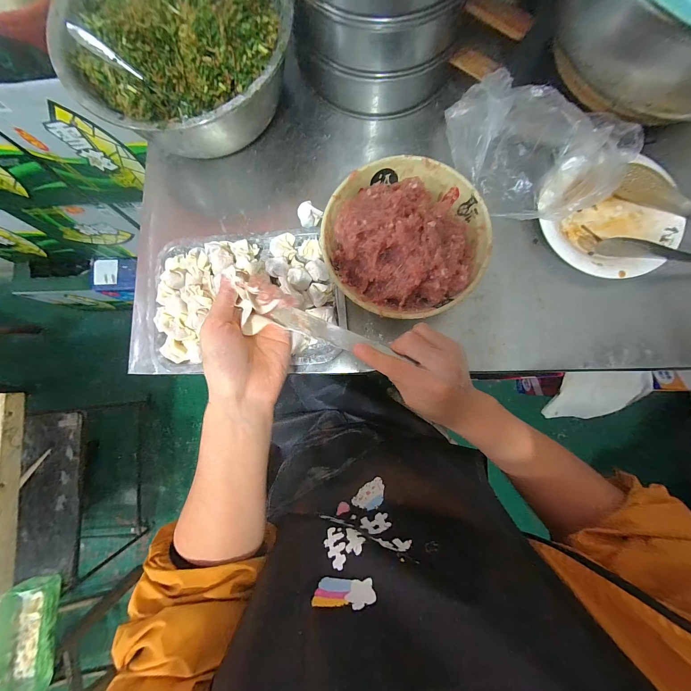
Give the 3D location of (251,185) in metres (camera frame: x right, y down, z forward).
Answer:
(-0.135, -0.230, 0.417)

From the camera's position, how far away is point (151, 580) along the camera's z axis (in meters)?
0.234

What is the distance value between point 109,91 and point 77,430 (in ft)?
2.989

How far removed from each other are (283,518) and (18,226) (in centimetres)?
104.3

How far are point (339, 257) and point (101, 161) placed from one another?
1.762ft

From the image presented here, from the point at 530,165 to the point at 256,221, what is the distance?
1.207ft

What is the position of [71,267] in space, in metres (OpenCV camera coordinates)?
(-0.931, -0.266, 0.986)

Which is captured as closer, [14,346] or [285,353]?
[285,353]

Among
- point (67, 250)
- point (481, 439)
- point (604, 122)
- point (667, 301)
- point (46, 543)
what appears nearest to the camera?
point (481, 439)

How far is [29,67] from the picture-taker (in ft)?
1.369

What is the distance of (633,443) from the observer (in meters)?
0.874

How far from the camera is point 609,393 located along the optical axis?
757mm

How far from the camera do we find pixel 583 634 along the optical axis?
164 millimetres

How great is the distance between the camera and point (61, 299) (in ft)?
3.420

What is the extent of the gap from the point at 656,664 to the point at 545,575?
0.191 feet

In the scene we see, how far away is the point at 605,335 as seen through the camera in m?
0.372

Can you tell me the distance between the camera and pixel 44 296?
1026mm

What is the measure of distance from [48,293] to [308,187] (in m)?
1.173

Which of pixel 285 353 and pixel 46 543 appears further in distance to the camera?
pixel 46 543

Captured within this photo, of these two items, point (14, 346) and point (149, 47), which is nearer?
point (149, 47)

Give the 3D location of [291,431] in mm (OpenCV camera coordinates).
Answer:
(-103, 165, 556)

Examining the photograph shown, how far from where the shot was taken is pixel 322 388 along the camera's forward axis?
545 millimetres

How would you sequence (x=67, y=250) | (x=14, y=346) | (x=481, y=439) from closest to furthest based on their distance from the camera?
(x=481, y=439) < (x=67, y=250) < (x=14, y=346)
